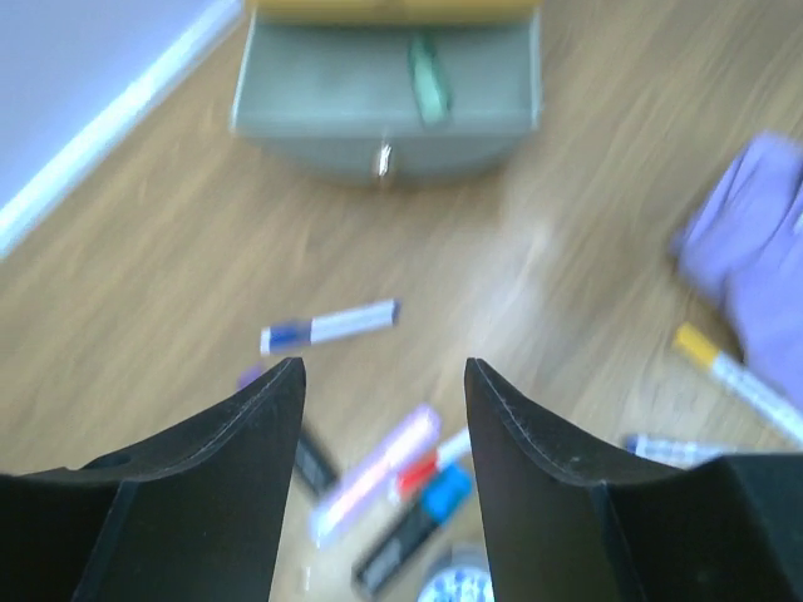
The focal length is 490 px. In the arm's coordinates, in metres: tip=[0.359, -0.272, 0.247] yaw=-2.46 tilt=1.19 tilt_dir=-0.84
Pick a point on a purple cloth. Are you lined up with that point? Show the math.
Purple cloth: pixel (740, 250)
Spot straight below the gripper: (429, 425)
Offset right in the picture ≈ 0.229 m
Offset up in the picture ≈ 0.121 m
Picture right, in the arm's axes = (cos(yaw), sin(yaw)) = (cos(-2.46), sin(-2.46)) = (-0.777, -0.630)
Picture up, in the arm's axes = (-sin(yaw), cos(yaw)) = (0.630, -0.777)
Move = offset right × picture right + offset up × picture up = 0.229 × (-0.777, -0.630) + 0.121 × (0.630, -0.777) = (-0.102, -0.238) m
Goal = tip + move = (0.359, -0.272) + (-0.102, -0.238) = (0.257, -0.510) m
Distance to move = √((-0.102)² + (-0.238)²) = 0.259 m
Lined up (within 0.02 m)? 0.259 ≥ 0.02, so no
